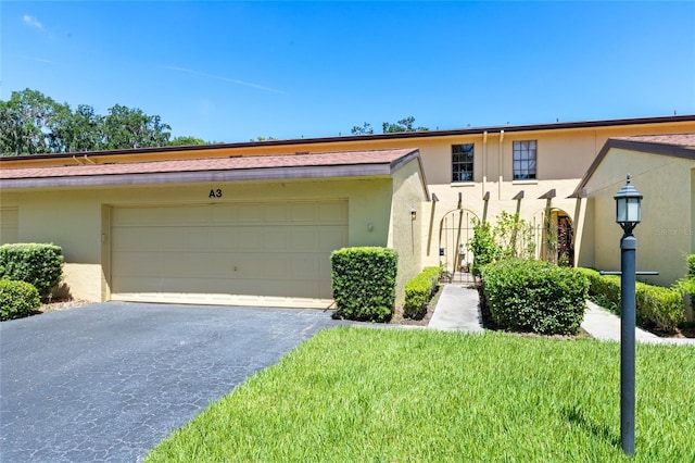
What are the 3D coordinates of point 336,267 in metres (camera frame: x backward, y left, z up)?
(-7.74, 0.24, -0.77)

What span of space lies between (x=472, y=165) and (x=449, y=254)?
4.13 metres

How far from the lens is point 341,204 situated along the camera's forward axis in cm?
877

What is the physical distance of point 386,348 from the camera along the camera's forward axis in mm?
5582

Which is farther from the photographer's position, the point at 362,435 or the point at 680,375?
the point at 680,375

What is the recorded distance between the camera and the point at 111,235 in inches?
397

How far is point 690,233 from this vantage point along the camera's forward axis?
681 centimetres

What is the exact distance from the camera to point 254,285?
366 inches

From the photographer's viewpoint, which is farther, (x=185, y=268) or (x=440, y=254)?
(x=440, y=254)

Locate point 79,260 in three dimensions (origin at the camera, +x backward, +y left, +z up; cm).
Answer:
(-998, 733, -79)

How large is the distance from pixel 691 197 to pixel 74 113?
57691 mm

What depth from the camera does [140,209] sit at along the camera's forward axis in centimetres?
1001

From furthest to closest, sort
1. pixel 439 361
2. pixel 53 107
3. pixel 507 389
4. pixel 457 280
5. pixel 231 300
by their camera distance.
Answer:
pixel 53 107 > pixel 457 280 > pixel 231 300 > pixel 439 361 > pixel 507 389

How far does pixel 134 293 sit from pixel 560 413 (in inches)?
406

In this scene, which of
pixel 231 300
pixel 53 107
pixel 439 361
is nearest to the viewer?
pixel 439 361

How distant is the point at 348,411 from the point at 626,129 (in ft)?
55.3

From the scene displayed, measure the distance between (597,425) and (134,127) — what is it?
2308 inches

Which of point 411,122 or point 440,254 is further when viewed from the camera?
point 411,122

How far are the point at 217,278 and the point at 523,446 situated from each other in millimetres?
8209

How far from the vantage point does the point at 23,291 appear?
8312mm

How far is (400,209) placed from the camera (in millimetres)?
9156

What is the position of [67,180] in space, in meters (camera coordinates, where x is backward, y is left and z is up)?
(-9.43, 7.24, 1.31)

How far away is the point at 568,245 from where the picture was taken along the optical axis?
13648mm
